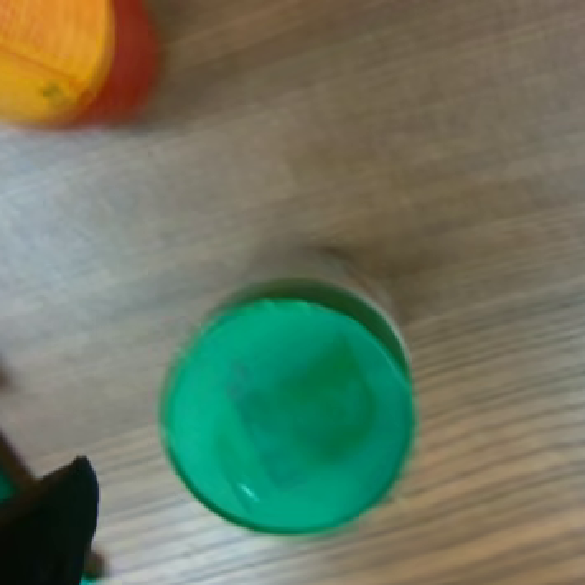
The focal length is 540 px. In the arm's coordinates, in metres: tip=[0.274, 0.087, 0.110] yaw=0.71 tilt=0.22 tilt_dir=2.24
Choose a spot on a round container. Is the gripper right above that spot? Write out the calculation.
Round container: at (287, 404)
Where the gripper would land: (352, 419)
Offset right in the picture ≈ -0.015 m
Offset up in the picture ≈ 0.004 m
Picture right, in the arm's axes = (cos(yaw), sin(yaw)) = (cos(0.71), sin(0.71)) = (0.758, 0.652)
Picture up, in the arm's axes = (-sin(yaw), cos(yaw)) = (-0.652, 0.758)
Move = offset right · picture right + offset up · picture up = -0.015 · (0.758, 0.652) + 0.004 · (-0.652, 0.758) = (-0.014, -0.007) m
Goal = tip + move = (0.274, 0.087) + (-0.014, -0.007) = (0.260, 0.080) m
Distance to move = √((-0.014)² + (-0.007)²) = 0.016 m
Lined up (within 0.02 m)? 0.016 < 0.02, so yes
